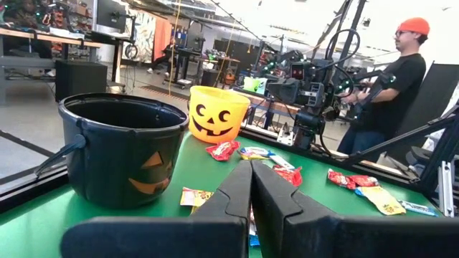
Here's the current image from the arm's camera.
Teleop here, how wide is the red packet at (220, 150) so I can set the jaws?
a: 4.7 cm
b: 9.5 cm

a: 4.7 cm

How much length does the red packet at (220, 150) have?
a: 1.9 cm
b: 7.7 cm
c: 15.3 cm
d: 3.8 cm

b: 7.7 cm

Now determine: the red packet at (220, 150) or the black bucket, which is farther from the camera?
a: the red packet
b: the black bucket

a: the red packet

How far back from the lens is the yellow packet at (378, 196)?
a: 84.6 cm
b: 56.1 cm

b: 56.1 cm

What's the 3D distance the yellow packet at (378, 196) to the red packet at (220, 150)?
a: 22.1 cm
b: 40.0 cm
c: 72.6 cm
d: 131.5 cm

b: 40.0 cm

